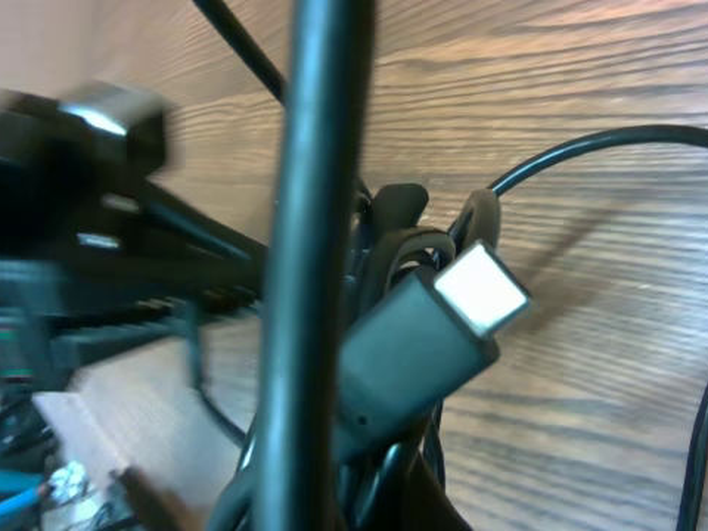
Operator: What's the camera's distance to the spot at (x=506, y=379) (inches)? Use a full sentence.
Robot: In camera coordinates, the spot at (x=506, y=379) has a depth of 8.3in.
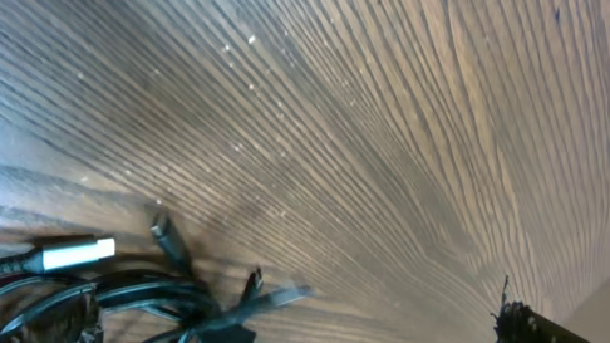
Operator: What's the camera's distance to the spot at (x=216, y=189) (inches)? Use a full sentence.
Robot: In camera coordinates, the spot at (x=216, y=189) has a depth of 7.5in.
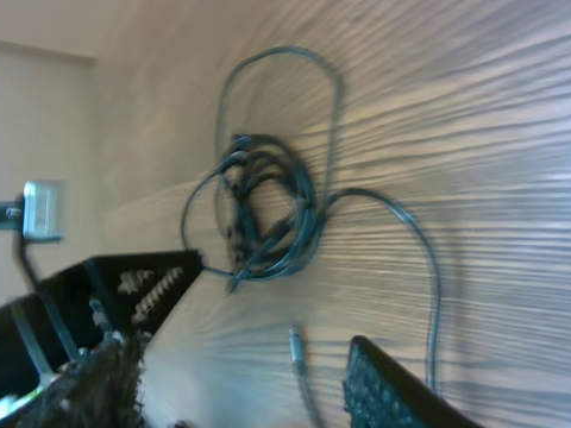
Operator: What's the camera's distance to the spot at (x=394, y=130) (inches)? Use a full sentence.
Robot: In camera coordinates, the spot at (x=394, y=130) has a depth of 10.1in.
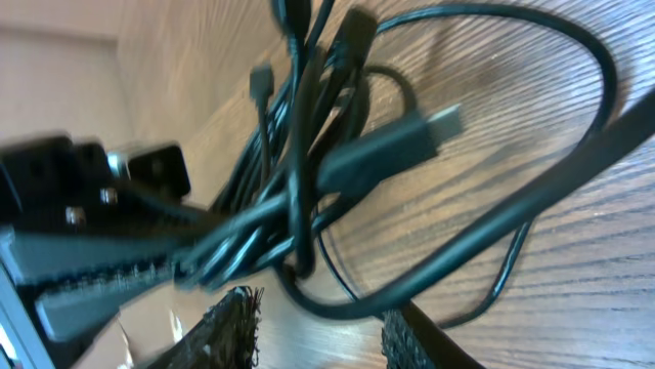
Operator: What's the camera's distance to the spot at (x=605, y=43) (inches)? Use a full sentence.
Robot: In camera coordinates, the spot at (x=605, y=43) has a depth of 5.5in.
